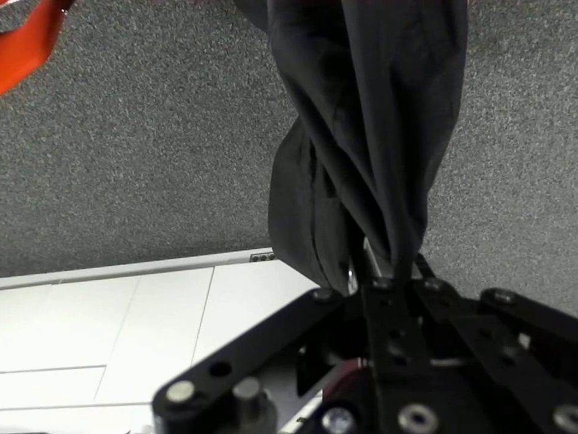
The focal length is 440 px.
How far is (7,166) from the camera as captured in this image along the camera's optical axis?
2127 mm

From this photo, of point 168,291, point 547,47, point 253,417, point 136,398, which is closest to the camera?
point 253,417

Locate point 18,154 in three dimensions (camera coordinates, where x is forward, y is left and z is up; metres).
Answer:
(2.072, 1.241, 0.287)

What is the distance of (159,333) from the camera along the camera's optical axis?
218.6cm

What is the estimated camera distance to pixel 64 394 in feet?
6.826

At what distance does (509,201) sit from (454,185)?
0.294 m

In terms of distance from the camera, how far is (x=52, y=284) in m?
2.626

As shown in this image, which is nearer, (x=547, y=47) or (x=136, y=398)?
(x=547, y=47)

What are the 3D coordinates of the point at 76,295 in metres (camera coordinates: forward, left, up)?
(2.510, 1.191, -0.439)

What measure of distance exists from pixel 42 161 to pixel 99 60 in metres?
0.666

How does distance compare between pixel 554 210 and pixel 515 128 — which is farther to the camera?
pixel 554 210

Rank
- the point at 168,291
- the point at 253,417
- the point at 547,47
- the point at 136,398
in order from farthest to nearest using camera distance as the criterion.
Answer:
the point at 168,291
the point at 136,398
the point at 547,47
the point at 253,417

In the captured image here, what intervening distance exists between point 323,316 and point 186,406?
0.042 metres

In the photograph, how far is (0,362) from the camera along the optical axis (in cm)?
232.6

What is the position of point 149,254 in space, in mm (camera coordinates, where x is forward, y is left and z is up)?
(2502, 784, -209)

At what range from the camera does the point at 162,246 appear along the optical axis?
8.010ft

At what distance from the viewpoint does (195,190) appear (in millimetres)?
2123

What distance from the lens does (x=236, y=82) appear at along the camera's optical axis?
1699 millimetres

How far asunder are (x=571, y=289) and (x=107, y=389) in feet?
8.443

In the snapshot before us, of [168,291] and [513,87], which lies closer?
[513,87]

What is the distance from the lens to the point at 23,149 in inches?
80.56

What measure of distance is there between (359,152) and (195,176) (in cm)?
197.5

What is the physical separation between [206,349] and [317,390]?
205.8 cm
